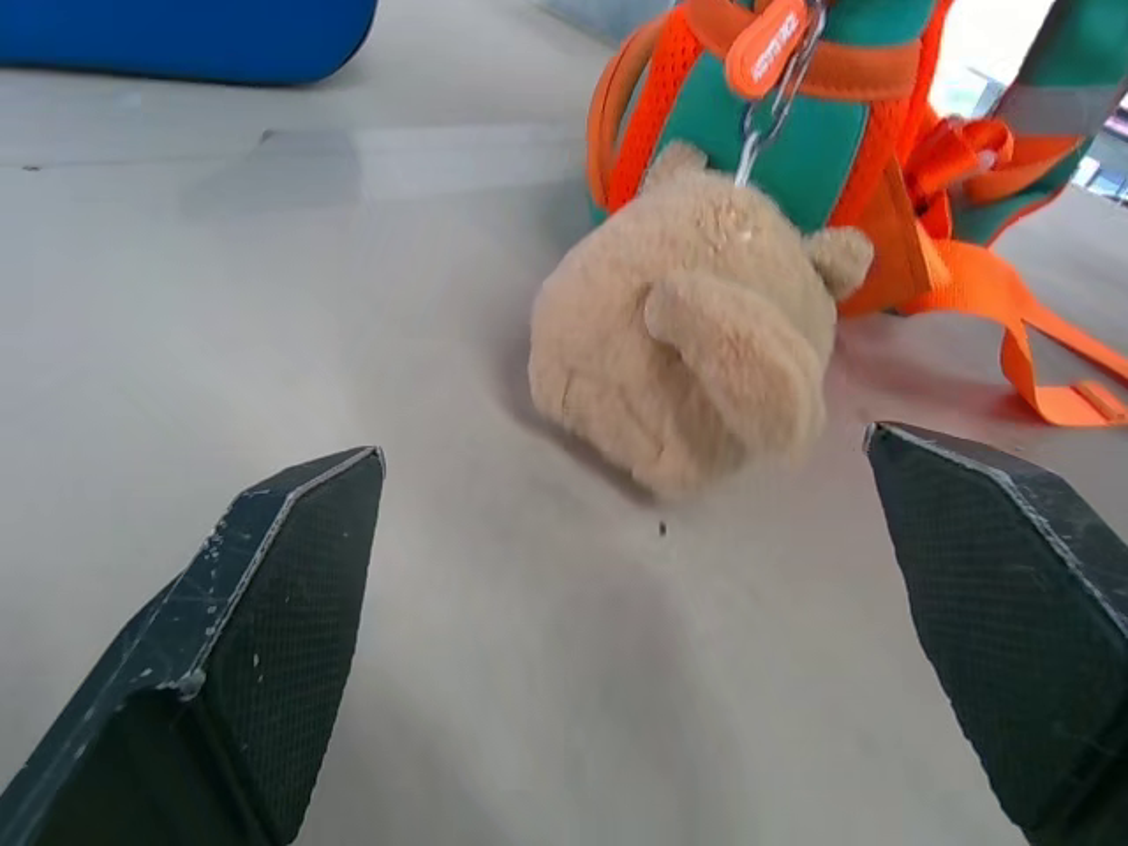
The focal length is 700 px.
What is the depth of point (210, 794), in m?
0.06
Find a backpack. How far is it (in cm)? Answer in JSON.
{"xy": [801, 96], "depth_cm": 17.6}
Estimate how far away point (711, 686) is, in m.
0.14
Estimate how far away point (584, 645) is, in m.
0.14
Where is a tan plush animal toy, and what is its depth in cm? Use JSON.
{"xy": [682, 325], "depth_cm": 14.7}
